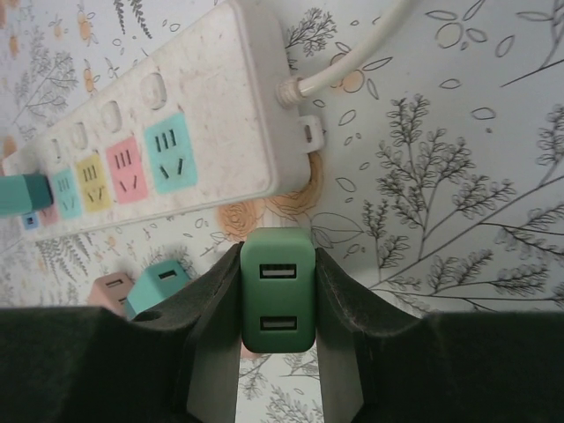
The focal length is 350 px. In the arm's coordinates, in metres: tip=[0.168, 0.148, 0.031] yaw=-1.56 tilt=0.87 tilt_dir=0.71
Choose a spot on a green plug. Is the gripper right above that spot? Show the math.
Green plug: at (278, 292)
Going straight down, the gripper lands at: (308, 241)
Gap right in the picture ≈ 0.019 m, ignoring height (the point only appears left of the landing spot because of the viewpoint)
Gap up in the picture ≈ -0.002 m
Picture right, in the arm's axes = (cos(yaw), sin(yaw)) = (cos(-1.56), sin(-1.56)) = (0.011, -1.000)
Picture up, in the arm's axes = (-sin(yaw), cos(yaw)) = (1.000, 0.011)
Move = gap right * picture right + gap up * picture up = 0.019 * (0.011, -1.000) + (-0.002) * (1.000, 0.011) = (-0.002, -0.019) m
New position = tip + move = (0.168, 0.148) + (-0.002, -0.019) = (0.166, 0.129) m
Length of the move = sqrt((-0.002)^2 + (-0.019)^2) = 0.019 m
Lined up (within 0.02 m)? 0.019 < 0.02, so yes
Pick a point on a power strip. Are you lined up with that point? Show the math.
Power strip: at (221, 115)
Going straight down, the gripper lands at: (308, 241)
Gap right in the picture ≈ -0.024 m
Gap up in the picture ≈ 0.058 m
Picture right, in the arm's axes = (cos(yaw), sin(yaw)) = (cos(-1.56), sin(-1.56)) = (0.011, -1.000)
Picture up, in the arm's axes = (-sin(yaw), cos(yaw)) = (1.000, 0.011)
Move = gap right * picture right + gap up * picture up = -0.024 * (0.011, -1.000) + 0.058 * (1.000, 0.011) = (0.058, 0.025) m
New position = tip + move = (0.168, 0.148) + (0.058, 0.025) = (0.226, 0.173) m
Length of the move = sqrt(0.058^2 + 0.025^2) = 0.063 m
Lined up (within 0.02 m)? 0.063 >= 0.02, so no
